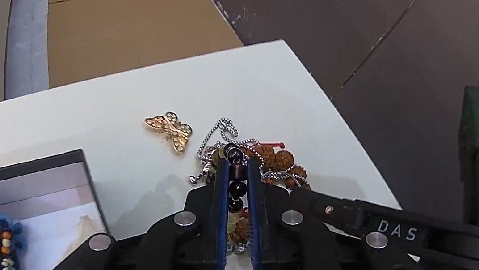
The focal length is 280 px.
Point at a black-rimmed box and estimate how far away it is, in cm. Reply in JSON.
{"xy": [49, 193], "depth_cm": 15.9}
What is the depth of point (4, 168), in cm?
11.3
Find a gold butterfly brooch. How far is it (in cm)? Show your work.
Location: (166, 125)
Edges: (156, 116), (187, 142)
Size in the image = √((187 - 156)² + (142 - 116)²) = 40 px
Actual size ≈ 3.5 cm
Distance from the camera = focal length × actual size / size in the image = 280 × 3.5 / 40 = 24.5 cm
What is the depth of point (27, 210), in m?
0.145
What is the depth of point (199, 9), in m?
1.086
